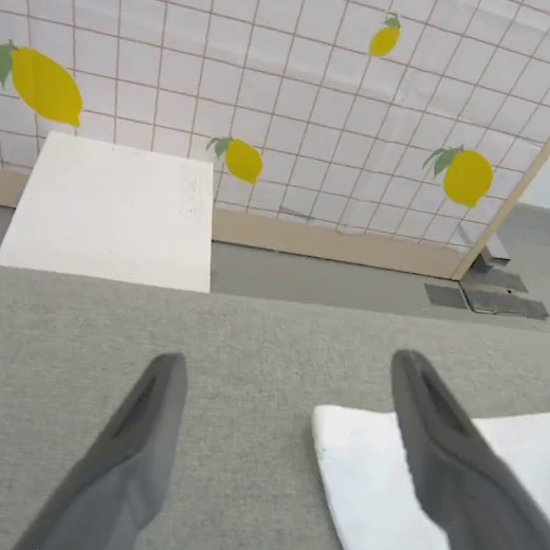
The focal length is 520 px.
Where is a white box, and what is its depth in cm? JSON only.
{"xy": [111, 214], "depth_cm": 62.3}
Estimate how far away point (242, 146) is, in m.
0.72
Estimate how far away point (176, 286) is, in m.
0.57
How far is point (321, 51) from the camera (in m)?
0.63
